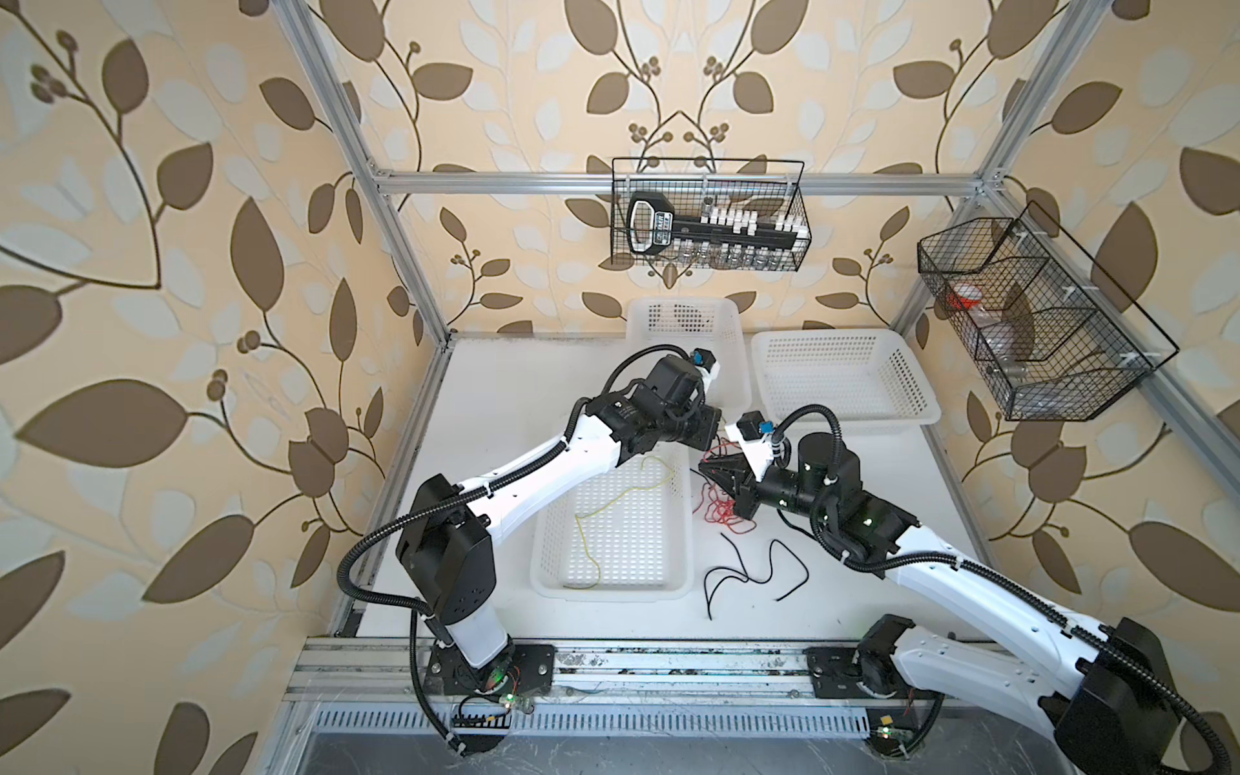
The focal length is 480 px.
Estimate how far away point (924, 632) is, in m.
0.63
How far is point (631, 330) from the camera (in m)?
1.10
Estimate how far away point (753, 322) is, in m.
1.23
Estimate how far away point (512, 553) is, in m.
0.76
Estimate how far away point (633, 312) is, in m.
1.14
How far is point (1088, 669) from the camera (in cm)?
40.5
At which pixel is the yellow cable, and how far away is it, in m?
(660, 484), 0.949 m
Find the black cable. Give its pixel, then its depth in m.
(715, 575), 0.840 m
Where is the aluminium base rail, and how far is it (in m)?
(735, 673), 0.762 m
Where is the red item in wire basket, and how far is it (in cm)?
(969, 303), 82.1 cm
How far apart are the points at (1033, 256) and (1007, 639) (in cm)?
63.7
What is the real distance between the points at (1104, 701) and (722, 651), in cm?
49.8
